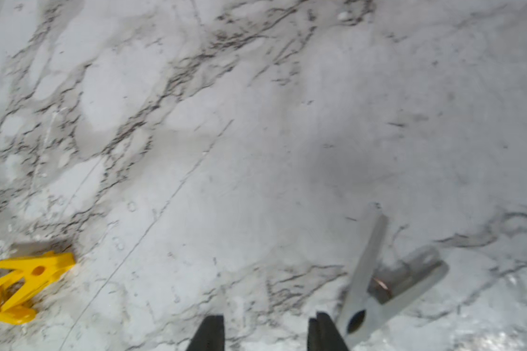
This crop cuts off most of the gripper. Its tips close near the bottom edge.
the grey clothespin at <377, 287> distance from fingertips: 61 millimeters.
